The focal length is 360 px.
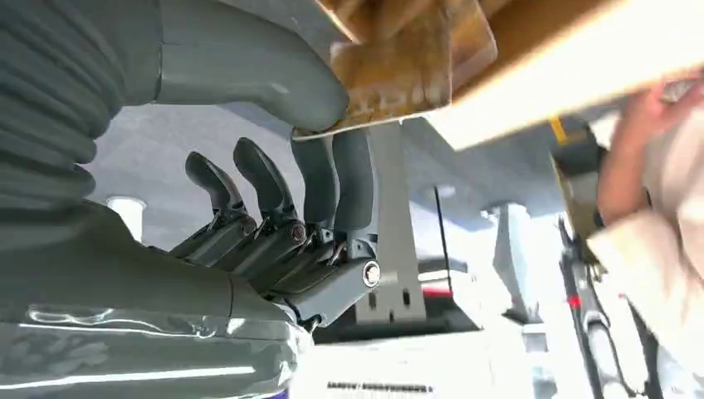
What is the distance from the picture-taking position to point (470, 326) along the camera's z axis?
1.004m

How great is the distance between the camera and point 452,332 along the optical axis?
0.965 metres
